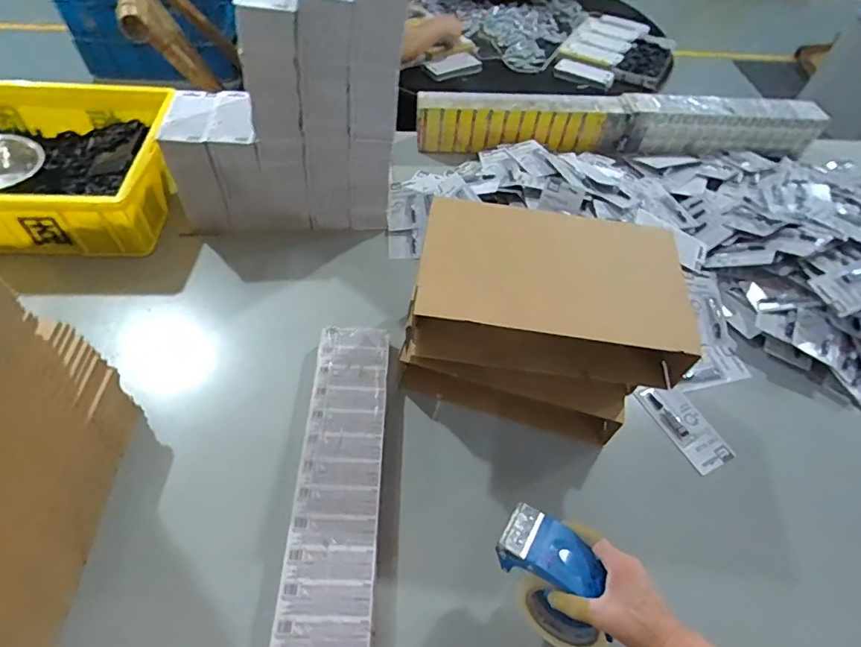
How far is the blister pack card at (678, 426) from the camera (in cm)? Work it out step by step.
Edges: (650, 388), (718, 468)
Actual size ≈ 17.2 cm
Size in the image = √((718 - 650)² + (468 - 388)²) = 105 px
Focal length ≈ 490 px
Distance = focal length × actual size / size in the image = 490 × 17.2 / 105 = 80.3 cm
